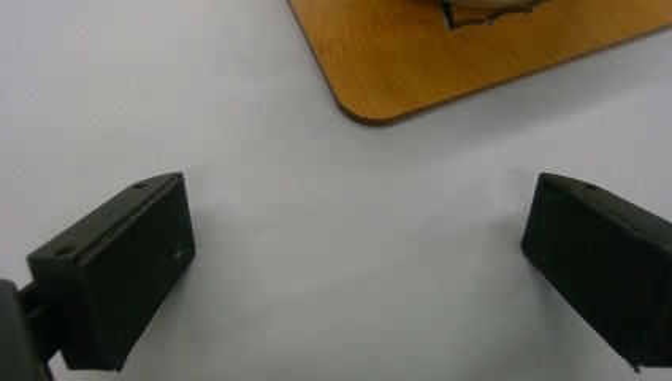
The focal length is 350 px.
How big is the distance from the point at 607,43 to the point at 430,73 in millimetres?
73

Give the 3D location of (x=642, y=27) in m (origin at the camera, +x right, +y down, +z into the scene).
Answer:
(0.124, -0.066, 0.139)

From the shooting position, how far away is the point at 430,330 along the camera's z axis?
106mm

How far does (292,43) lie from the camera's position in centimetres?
14.2

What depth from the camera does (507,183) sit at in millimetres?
121

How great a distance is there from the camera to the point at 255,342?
4.16 inches

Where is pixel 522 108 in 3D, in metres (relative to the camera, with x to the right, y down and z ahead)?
(0.071, -0.031, 0.131)

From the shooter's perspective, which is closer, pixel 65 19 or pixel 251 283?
pixel 251 283

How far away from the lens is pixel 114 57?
0.141m

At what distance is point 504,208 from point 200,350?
0.109 m

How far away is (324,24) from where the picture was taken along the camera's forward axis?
0.464 feet

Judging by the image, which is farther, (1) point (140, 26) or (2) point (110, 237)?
(1) point (140, 26)

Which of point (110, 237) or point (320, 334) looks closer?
point (110, 237)

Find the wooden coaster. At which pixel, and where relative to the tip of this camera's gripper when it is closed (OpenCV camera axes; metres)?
[444, 64], offset (0.039, -0.046, 0.030)

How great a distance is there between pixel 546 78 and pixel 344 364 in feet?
0.424

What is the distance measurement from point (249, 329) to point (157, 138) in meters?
0.077

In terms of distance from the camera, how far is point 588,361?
103 millimetres

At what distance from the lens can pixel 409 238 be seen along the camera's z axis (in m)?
0.115
